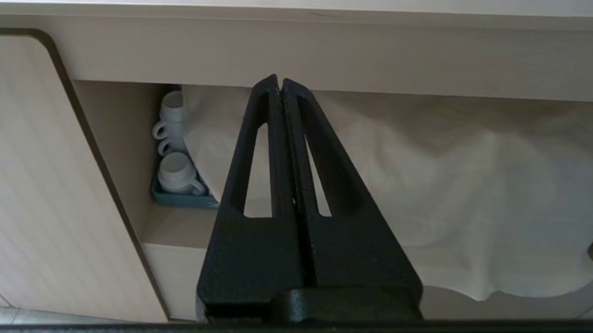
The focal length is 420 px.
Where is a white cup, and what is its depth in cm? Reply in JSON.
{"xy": [180, 181], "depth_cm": 77.9}
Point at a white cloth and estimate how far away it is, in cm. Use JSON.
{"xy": [483, 169], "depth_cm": 64.5}
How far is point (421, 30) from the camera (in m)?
0.39
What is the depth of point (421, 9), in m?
0.38
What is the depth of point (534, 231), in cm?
67.4
